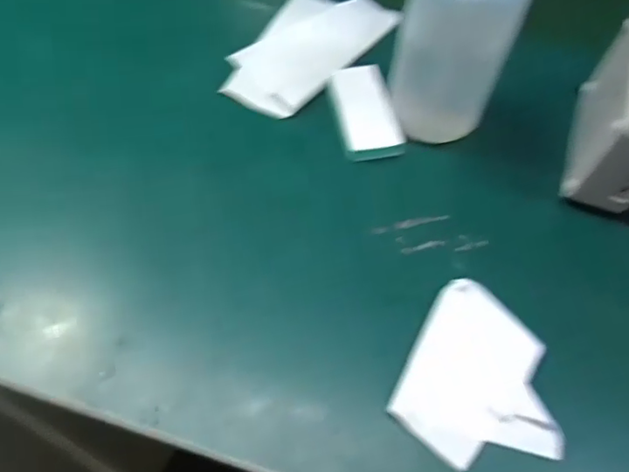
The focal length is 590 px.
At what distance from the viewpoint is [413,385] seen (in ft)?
1.234

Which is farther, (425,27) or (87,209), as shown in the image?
(87,209)

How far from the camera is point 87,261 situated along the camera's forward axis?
28.71 inches

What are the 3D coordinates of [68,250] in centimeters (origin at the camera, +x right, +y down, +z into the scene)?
(-31.2, 1.8, 72.3)

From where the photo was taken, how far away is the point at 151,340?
727 millimetres

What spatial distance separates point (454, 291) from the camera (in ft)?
1.344

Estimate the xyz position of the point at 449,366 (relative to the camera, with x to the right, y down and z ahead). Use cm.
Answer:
(8.6, 8.4, 38.7)

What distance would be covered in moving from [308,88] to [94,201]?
1.183ft

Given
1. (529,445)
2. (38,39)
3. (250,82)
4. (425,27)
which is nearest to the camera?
(529,445)

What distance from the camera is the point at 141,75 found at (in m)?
0.717

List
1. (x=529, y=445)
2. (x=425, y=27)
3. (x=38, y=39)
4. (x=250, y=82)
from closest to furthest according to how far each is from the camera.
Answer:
(x=529, y=445) < (x=425, y=27) < (x=250, y=82) < (x=38, y=39)

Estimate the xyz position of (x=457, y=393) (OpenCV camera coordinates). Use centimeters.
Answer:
(9.0, 10.0, 38.1)

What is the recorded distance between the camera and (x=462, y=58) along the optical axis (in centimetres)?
44.0

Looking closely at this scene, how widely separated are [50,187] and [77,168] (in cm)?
4.1

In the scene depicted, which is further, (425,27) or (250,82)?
(250,82)

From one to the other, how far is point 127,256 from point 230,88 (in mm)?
323

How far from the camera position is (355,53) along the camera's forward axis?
52.4 cm

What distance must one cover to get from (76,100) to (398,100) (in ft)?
1.405

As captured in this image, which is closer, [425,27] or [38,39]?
[425,27]

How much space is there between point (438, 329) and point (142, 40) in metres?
0.528

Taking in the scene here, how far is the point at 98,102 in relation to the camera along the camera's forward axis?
27.93 inches

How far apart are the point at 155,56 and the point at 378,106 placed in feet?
1.181

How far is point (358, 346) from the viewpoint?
657 millimetres
